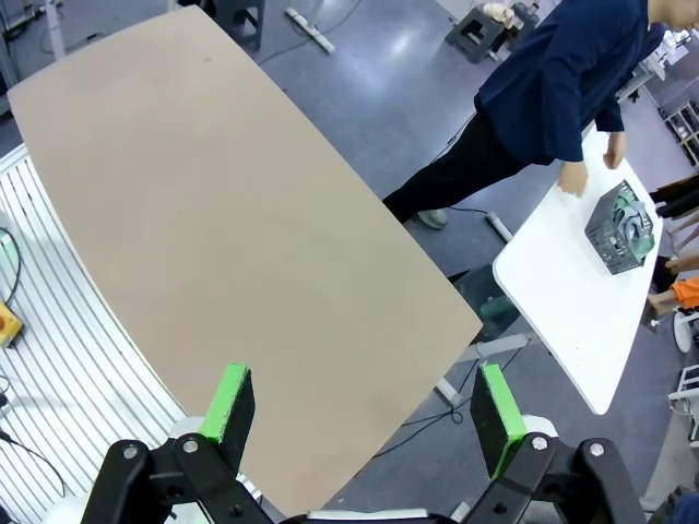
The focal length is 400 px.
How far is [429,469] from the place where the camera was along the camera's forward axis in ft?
5.369

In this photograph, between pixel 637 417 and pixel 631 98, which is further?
pixel 631 98

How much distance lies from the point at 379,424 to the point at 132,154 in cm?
74.6

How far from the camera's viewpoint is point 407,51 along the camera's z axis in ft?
8.355

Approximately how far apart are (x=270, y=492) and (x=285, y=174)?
0.639 meters

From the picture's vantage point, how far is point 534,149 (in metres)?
1.111

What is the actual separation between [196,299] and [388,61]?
7.690ft

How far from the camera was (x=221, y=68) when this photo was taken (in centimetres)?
86.4

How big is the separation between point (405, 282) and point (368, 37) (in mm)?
2314

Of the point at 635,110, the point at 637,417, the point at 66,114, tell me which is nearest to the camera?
the point at 66,114

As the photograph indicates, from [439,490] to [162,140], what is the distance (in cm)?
176.7

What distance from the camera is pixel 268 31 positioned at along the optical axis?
85.52 inches

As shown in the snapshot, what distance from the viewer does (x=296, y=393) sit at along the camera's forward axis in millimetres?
693

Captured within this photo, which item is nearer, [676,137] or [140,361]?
[140,361]

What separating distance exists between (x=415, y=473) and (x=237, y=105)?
5.277 ft

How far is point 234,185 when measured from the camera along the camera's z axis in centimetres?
78.1

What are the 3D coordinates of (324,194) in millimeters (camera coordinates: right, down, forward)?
(-57, -165, 848)

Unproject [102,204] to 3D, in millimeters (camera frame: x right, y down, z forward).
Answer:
(-491, -131, 666)

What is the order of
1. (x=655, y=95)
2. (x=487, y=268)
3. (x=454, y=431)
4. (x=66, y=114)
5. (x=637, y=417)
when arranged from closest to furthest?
(x=66, y=114)
(x=487, y=268)
(x=454, y=431)
(x=637, y=417)
(x=655, y=95)

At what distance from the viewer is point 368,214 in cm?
87.2

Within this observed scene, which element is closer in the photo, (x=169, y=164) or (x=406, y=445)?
(x=169, y=164)

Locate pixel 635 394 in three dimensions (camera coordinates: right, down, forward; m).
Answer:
(2.151, 0.937, 2.346)

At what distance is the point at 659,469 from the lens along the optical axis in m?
2.238
